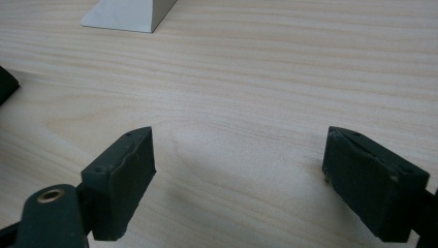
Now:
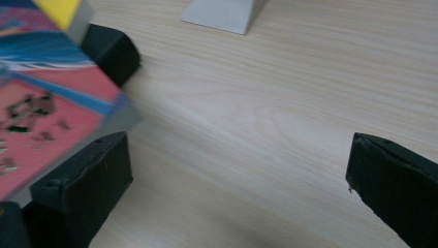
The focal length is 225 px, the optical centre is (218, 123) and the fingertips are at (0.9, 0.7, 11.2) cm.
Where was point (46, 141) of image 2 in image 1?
out of view
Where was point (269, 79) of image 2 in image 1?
[175, 84]
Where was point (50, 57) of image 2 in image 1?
out of view
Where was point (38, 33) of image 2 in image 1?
out of view
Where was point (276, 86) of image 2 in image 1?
[183, 92]
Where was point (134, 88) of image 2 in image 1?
[4, 118]
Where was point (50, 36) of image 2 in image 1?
out of view
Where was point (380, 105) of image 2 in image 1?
[317, 101]
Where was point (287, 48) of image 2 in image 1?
[202, 41]
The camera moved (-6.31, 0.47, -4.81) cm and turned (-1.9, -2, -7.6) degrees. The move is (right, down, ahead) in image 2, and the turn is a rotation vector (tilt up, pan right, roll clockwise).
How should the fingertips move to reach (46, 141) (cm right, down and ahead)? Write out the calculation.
In image 1: out of view, so can't triangulate
Depth ≈ 10.3 cm
Right of the camera = (x − centre x) × depth / focal length = (46 − 218) × 10.3 / 225 = -7.9 cm
Down from the camera = (y − centre y) × depth / focal length = (141 − 123) × 10.3 / 225 = 0.8 cm
Offset = (right, down, depth) − fingertips = (-7.9, 0.8, 10.3) − (0.9, 0.7, 11.2) = (-8.8, 0.1, -0.9) cm
Would the fingertips close on that exact spot? no
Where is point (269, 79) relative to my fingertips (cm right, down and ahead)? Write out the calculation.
In image 1: (175, 84)
Lens distortion: small
Corrected for the turn = (175, 84) rotated by (1.9, 2, 7.6) degrees = (189, 72)
Disparity in x = 189 − 269 = -80 px
Pixels from centre = 189 − 218 = -29 px
Depth = (focal length × move right − pixels from centre × move ahead) / disparity = (225 × (-6.31) − (-29) × (-4.81)) / (-80) = (-1419.75 − 139.49) / (-80) = -1559.24 / (-80) = 19.5 cm
Right of the camera = (x − centre x) × depth / focal length = (269 − 218) × 19.5 / 225 = 4.4 cm
Down from the camera = (y − centre y) × depth / focal length = (79 − 123) × 19.5 / 225 = -3.8 cm
Offset = (right, down, depth) − fingertips = (4.4, -3.8, 19.5) − (0.9, 0.7, 11.2) = (3.5, -4.5, 8.3) cm
Would the fingertips close on that exact spot? no
